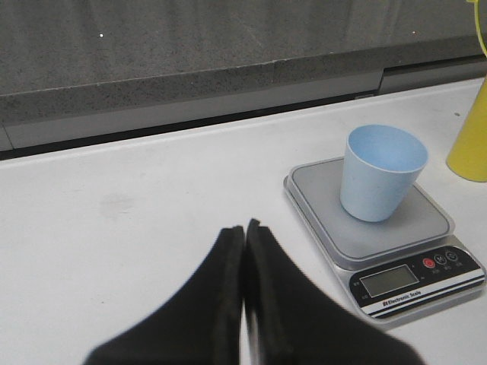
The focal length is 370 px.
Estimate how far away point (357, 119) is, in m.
0.613
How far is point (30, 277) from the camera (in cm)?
37.7
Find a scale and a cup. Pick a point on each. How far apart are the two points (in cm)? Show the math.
Scale: pixel (403, 268), depth ≈ 37.7 cm
Cup: pixel (386, 159), depth ≈ 40.5 cm
Offset across the image ≈ 11.0 cm
Depth offset = 40.5 - 37.7 = 2.8 cm
Distance = √(offset across the image² + depth offset²) = √(11.0² + 2.8²) = 11.4 cm
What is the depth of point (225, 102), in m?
0.584
